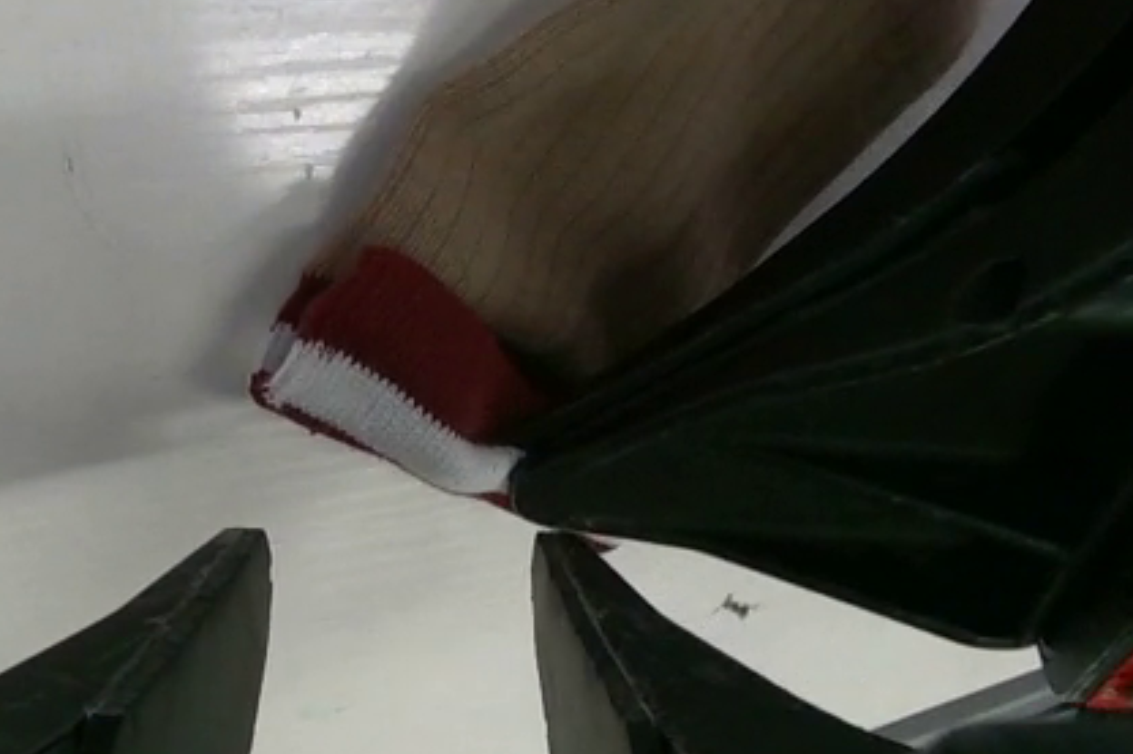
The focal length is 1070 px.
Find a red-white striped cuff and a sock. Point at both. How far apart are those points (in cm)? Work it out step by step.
Red-white striped cuff: at (382, 363), depth ≈ 16.2 cm
Sock: at (605, 172), depth ≈ 17.1 cm
Gap across the image ≈ 4.7 cm
Depth gap = 17.1 − 16.2 = 0.9 cm
Straight-line distance = √(gap across the image² + depth gap²) = √(4.7² + 0.9²) = 4.8 cm
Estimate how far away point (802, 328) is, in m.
0.145
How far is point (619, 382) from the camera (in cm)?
16.6
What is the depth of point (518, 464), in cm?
17.6
